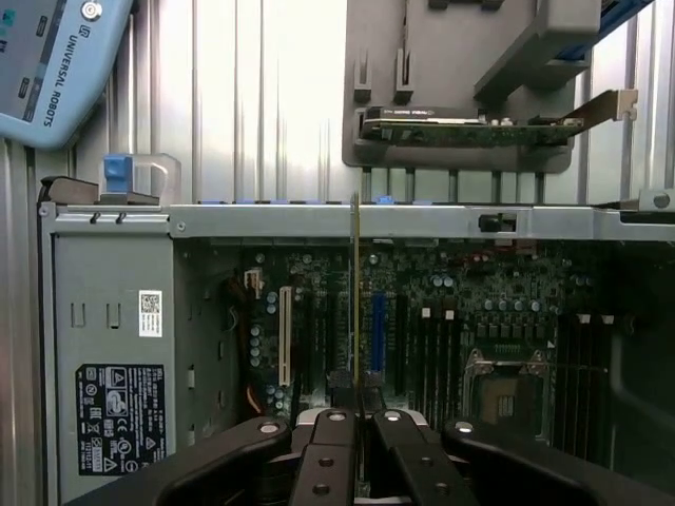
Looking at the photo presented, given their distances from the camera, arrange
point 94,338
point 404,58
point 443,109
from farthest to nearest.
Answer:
1. point 404,58
2. point 443,109
3. point 94,338

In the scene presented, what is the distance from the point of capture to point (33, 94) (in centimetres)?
35.3

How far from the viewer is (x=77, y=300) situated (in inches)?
8.90

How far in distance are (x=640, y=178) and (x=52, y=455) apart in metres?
0.502

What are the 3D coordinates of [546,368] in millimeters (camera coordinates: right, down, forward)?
(187, 98, 367)

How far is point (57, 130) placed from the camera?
1.150 feet

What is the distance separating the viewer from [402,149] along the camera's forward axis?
375mm

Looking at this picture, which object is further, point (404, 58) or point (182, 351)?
point (404, 58)

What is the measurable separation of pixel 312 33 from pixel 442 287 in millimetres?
260

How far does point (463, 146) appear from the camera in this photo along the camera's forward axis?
1.154 ft

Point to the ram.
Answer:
(354,296)

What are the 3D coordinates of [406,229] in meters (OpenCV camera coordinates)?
(0.036, -0.015, 0.216)

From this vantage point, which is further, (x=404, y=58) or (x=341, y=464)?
(x=404, y=58)

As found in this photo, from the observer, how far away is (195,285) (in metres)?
0.260

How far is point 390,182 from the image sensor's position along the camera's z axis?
1.260 feet

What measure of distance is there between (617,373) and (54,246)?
0.439 m

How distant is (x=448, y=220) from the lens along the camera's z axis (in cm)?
21.6

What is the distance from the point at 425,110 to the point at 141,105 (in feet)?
0.859
